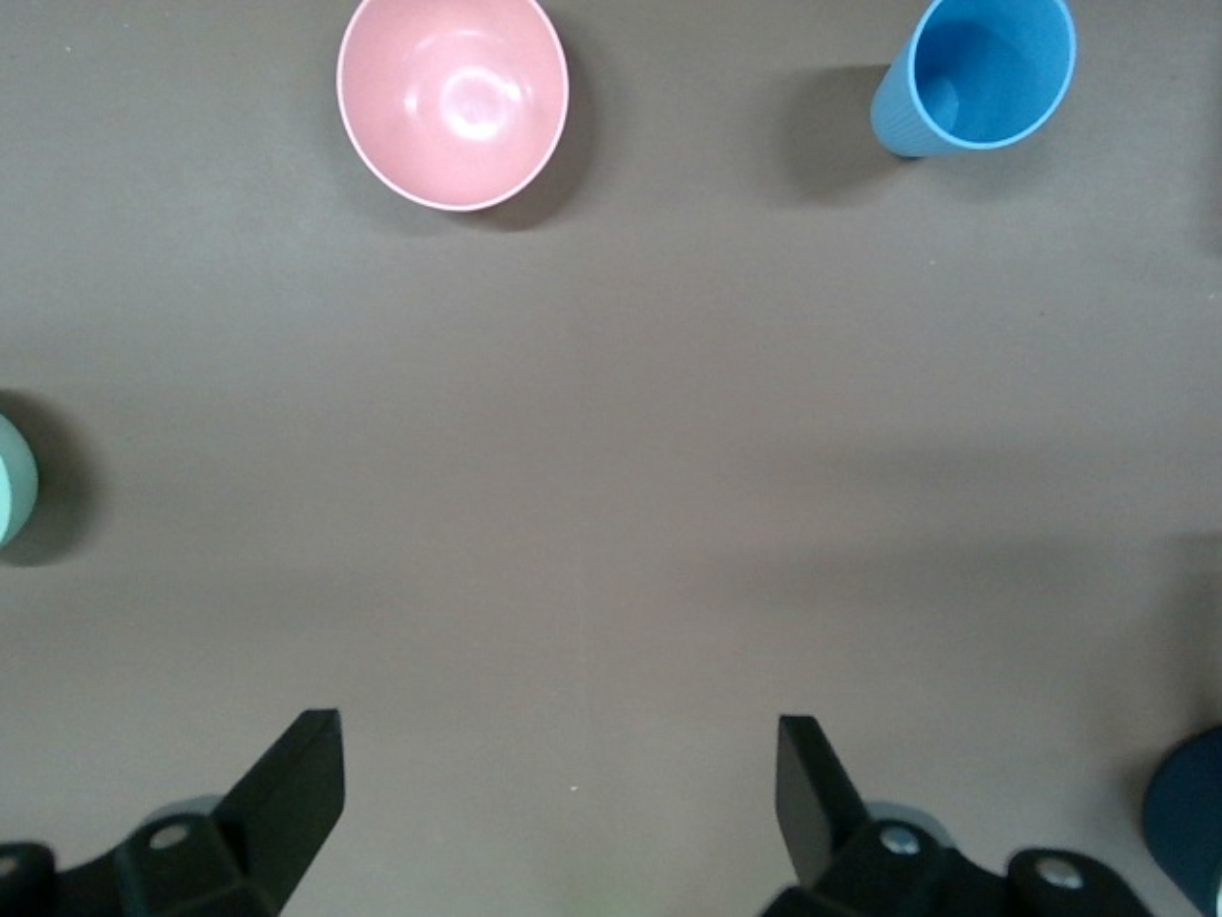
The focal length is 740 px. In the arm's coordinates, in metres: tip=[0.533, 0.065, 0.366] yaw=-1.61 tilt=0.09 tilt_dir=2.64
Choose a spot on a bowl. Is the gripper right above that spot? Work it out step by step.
Bowl: pixel (451, 86)
Spot straight below the gripper: (615, 444)
Error right in the image ≈ -0.100 m
Error up in the image ≈ 0.233 m
Image right, in the arm's axes = (cos(yaw), sin(yaw)) = (cos(-1.61), sin(-1.61)) = (-0.039, -0.999)
Image up, in the arm's axes = (-sin(yaw), cos(yaw)) = (0.999, -0.039)
Move = error right · image right + error up · image up = -0.100 · (-0.039, -0.999) + 0.233 · (0.999, -0.039) = (0.237, 0.091) m
Target = tip + move = (0.533, 0.065) + (0.237, 0.091) = (0.770, 0.156) m
Distance to move = √(0.237² + 0.091²) = 0.254 m
Lined up (within 0.02 m)? 0.254 ≥ 0.02, so no
